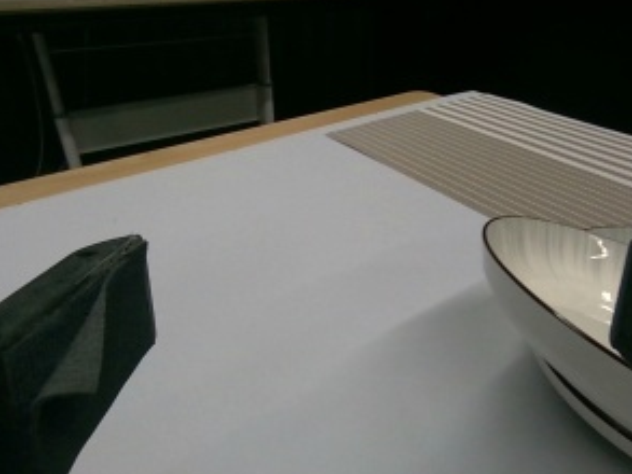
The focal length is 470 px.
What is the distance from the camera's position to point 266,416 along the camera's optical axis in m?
0.222

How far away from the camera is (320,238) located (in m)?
0.352

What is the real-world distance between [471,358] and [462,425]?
0.044m

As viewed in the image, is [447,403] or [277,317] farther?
[277,317]

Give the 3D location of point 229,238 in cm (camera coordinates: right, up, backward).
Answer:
(-6.4, -0.1, -35.4)

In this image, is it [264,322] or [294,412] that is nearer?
[294,412]

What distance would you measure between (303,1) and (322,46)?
0.524 meters

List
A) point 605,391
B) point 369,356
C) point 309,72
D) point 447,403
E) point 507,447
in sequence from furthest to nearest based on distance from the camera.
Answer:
point 309,72 → point 369,356 → point 447,403 → point 507,447 → point 605,391

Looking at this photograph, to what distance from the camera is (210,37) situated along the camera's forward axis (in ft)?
5.500

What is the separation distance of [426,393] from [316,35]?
72.20 inches

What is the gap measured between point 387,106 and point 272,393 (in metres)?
0.510

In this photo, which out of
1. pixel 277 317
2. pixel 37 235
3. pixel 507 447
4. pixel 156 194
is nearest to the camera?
pixel 507 447

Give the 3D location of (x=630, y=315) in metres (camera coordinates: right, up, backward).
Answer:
(0.058, -0.014, -0.083)

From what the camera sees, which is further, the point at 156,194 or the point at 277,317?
the point at 156,194

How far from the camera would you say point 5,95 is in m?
1.442

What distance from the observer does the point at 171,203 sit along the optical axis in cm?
40.0

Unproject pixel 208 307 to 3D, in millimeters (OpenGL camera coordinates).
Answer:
(-65, -43, -289)

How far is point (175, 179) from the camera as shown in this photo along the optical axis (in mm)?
439

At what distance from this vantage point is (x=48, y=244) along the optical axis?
348 millimetres

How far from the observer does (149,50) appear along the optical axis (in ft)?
5.249

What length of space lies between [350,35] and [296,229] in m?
1.452

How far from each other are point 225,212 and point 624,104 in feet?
2.415

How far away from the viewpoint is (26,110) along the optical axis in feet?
4.871
